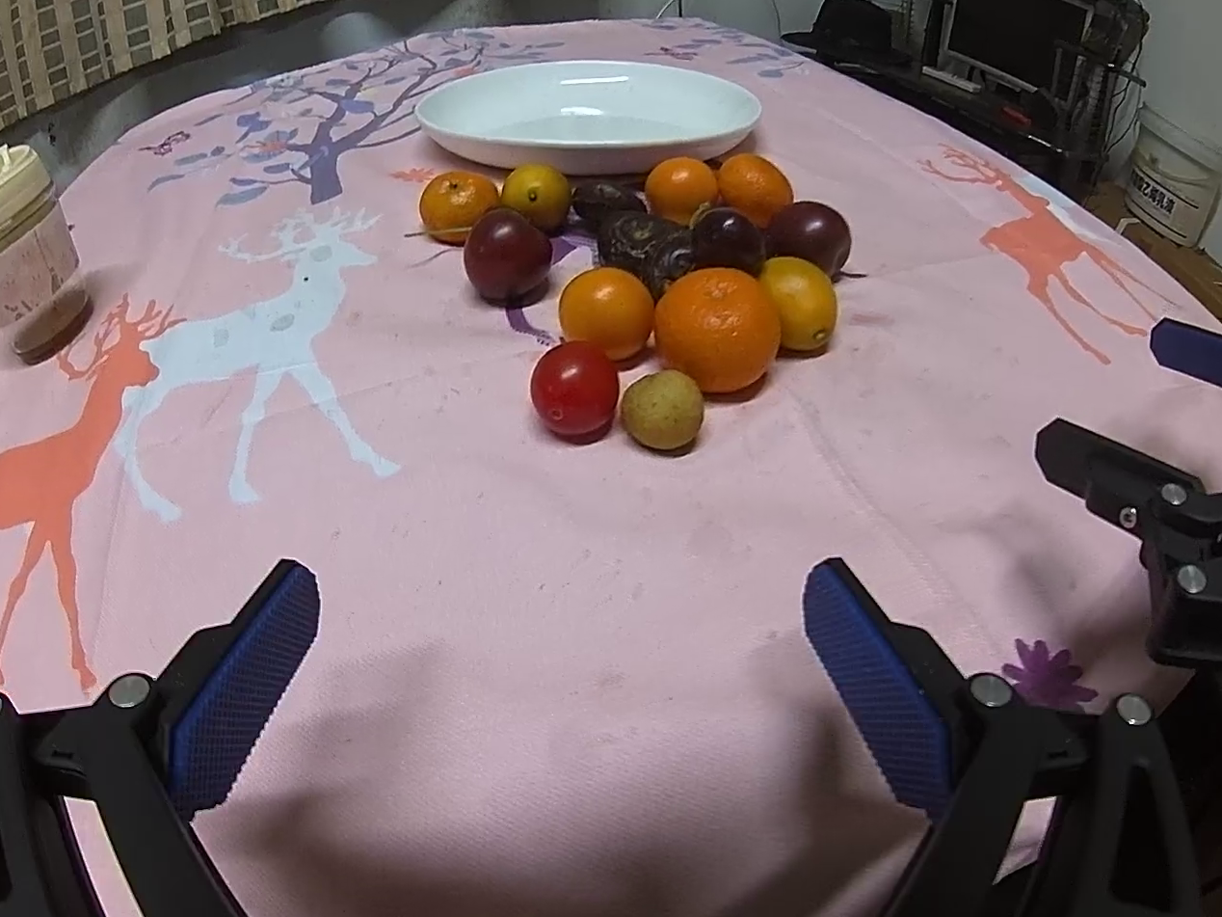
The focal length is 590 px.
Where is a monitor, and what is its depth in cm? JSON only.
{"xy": [1004, 30], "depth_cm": 95.7}
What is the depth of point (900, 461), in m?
0.177
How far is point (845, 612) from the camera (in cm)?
9.0
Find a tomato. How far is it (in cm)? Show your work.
Pixel: (576, 387)
Edge pixels: (554, 347), (597, 432)
Size in the image = sqrt((597 - 554)**2 + (432 - 347)**2) = 95 px
Real size ~ 3.1 cm
Distance from the camera = focal length * real size / size in the image = 590 * 3.1 / 95 = 19.3 cm
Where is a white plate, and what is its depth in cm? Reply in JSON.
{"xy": [576, 117], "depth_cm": 43.9}
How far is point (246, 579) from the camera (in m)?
0.161
